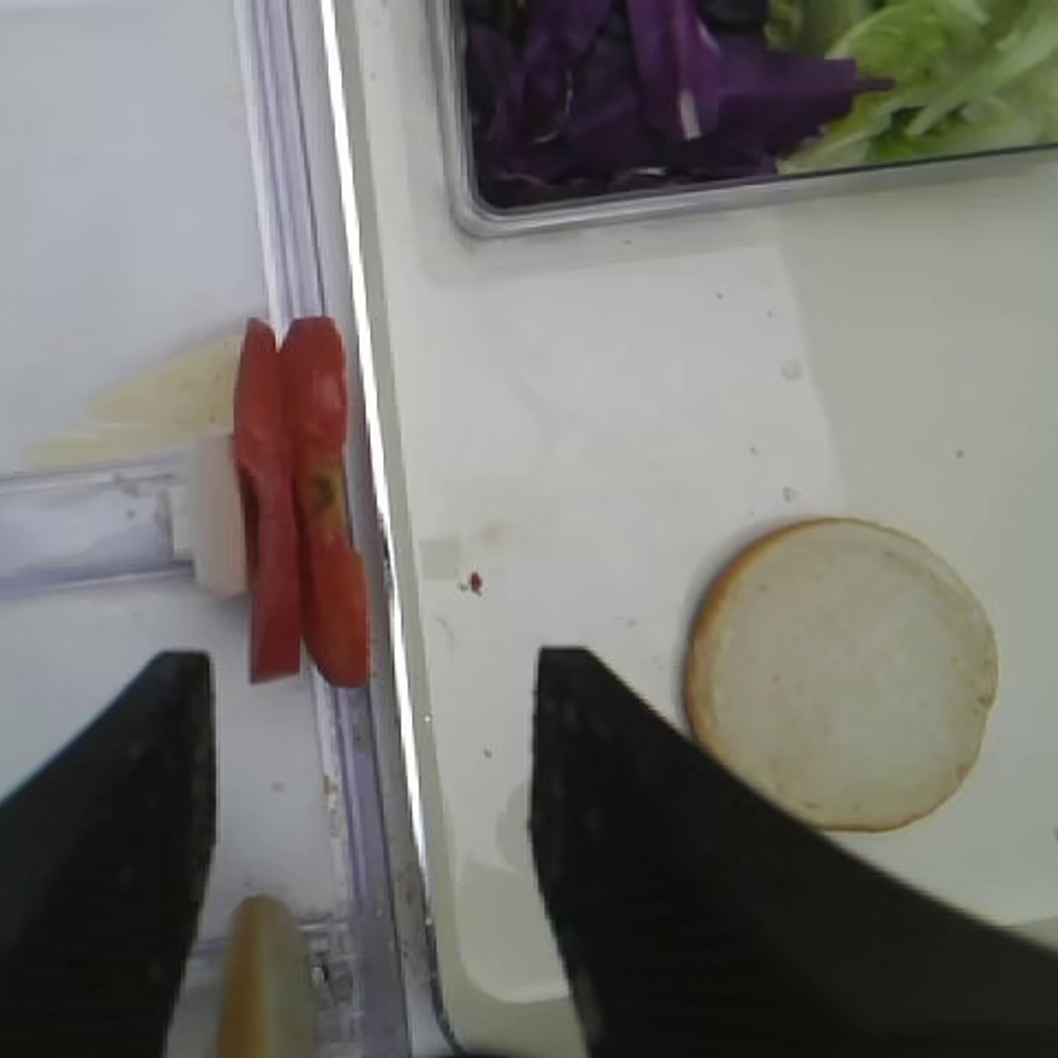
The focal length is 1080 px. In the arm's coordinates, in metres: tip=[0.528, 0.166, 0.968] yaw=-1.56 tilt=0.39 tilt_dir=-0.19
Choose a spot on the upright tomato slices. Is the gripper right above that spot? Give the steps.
Upright tomato slices: pixel (307, 503)
Going straight down, the gripper lands at: (323, 603)
Gap right in the picture ≈ -0.004 m
Gap up in the picture ≈ 0.024 m
Picture right, in the arm's axes = (cos(yaw), sin(yaw)) = (cos(-1.56), sin(-1.56)) = (0.011, -1.000)
Picture up, in the arm's axes = (-sin(yaw), cos(yaw)) = (1.000, 0.011)
Move = gap right × picture right + gap up × picture up = -0.004 × (0.011, -1.000) + 0.024 × (1.000, 0.011) = (0.024, 0.004) m
Target = tip + move = (0.528, 0.166) + (0.024, 0.004) = (0.552, 0.170) m
Distance to move = √(0.024² + 0.004²) = 0.024 m
Lined up (within 0.02 m)? 0.024 ≥ 0.02, so no
